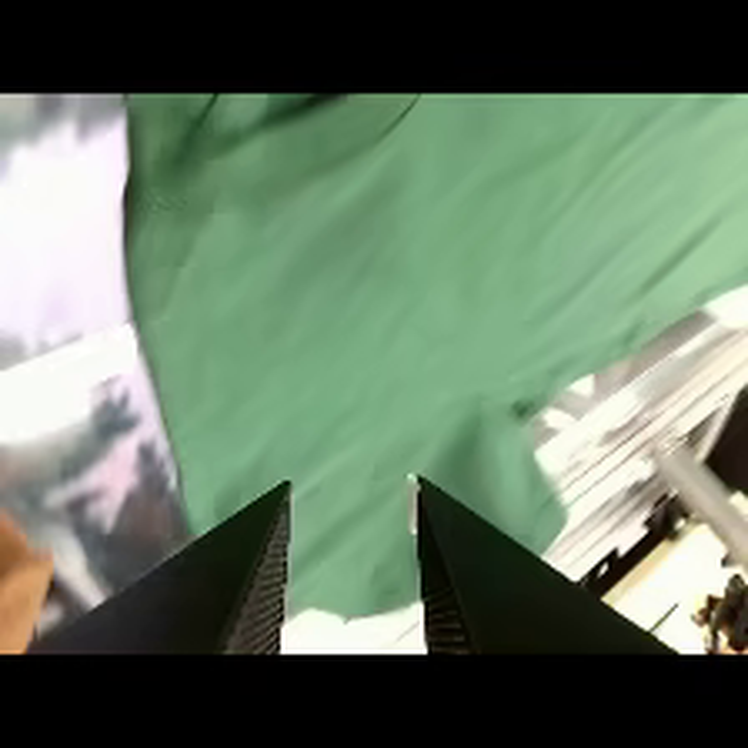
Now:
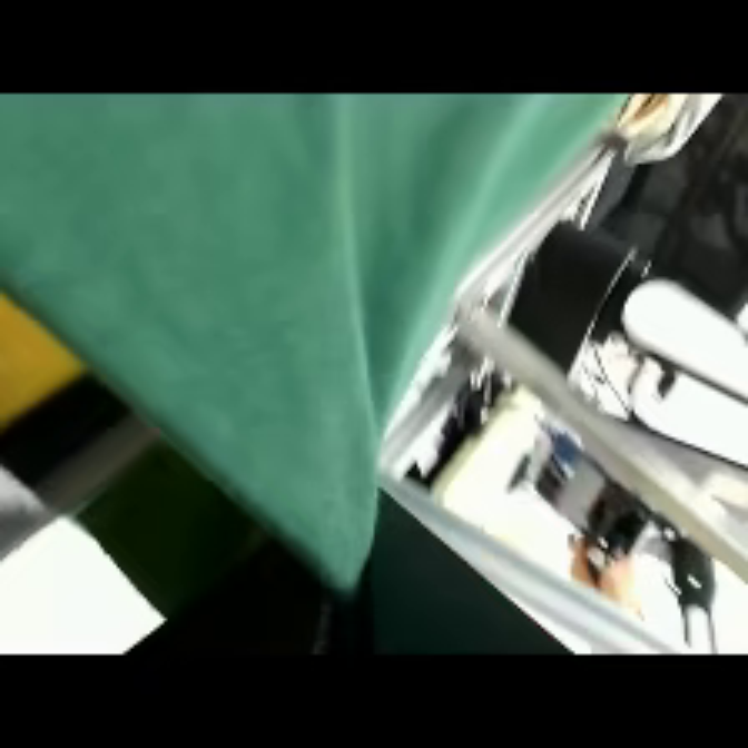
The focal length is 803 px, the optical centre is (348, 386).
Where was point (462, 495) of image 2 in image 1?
[652, 590]
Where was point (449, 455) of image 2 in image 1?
[641, 553]
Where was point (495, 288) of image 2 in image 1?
[699, 419]
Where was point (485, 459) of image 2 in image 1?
[682, 558]
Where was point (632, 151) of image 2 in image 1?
out of view
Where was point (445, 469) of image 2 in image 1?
[636, 565]
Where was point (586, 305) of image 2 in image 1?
out of view
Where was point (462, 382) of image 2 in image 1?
[658, 495]
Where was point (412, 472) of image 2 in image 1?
[598, 570]
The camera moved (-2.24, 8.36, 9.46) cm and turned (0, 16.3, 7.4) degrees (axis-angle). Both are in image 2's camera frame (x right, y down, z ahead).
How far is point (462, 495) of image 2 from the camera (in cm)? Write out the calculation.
Same point in image 1: (652, 590)
Lens distortion: small
Corrected for the turn = (652, 590) rotated by (0, -16.3, -7.4) degrees = (433, 553)
Parallax in y = 553 - 495 = 58 px
Pixels from centre = 553 - 386 = 167 px
Depth = (focal length * move down - pixels from centre * move ahead) / parallax = (803 * 8.36 - 167 * 9.46) / 58 = (6713.08 - 1579.82) / 58 = 5133.26 / 58 = 88.5 cm
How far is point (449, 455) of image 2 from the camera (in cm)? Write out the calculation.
Same point in image 1: (641, 553)
Lens distortion: small
Corrected for the turn = (641, 553) rotated by (0, -16.3, -7.4) degrees = (419, 520)
Parallax in y = 520 - 455 = 65 px
Pixels from centre = 520 - 386 = 134 px
Depth = (focal length * move down - pixels from centre * move ahead) / parallax = (803 * 8.36 - 134 * 9.46) / 65 = (6713.08 - 1267.64) / 65 = 5445.44 / 65 = 83.8 cm
